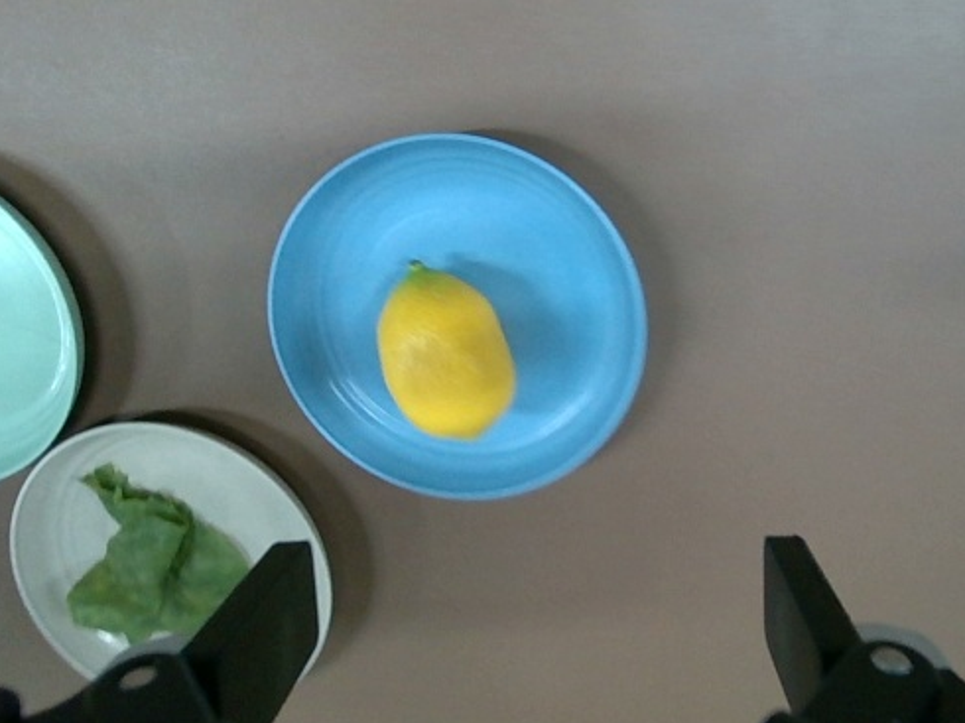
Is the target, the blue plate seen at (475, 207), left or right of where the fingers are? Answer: left
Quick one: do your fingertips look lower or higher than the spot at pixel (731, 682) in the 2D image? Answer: higher
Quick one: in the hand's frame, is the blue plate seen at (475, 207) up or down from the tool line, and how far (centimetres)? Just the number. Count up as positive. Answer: 6.5
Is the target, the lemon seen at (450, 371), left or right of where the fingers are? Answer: left
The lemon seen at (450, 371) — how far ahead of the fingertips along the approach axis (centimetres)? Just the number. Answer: 19.6
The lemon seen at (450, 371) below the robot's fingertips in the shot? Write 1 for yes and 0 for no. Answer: 0
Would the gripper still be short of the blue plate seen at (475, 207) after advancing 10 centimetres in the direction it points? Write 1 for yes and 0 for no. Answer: 1
